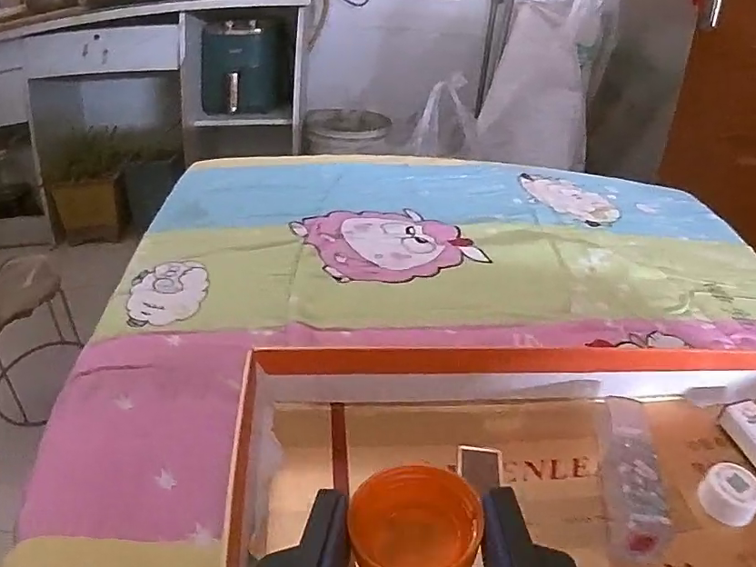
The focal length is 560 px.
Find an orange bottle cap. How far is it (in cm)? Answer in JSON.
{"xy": [415, 532], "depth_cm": 11.8}
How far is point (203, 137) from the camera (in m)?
1.469
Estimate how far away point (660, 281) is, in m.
0.388
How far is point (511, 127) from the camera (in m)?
1.345
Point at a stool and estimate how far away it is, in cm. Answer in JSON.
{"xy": [15, 308], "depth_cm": 87.3}
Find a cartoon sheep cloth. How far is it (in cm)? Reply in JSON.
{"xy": [415, 253], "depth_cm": 37.1}
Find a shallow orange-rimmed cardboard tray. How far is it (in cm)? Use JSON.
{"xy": [515, 360], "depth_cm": 25.0}
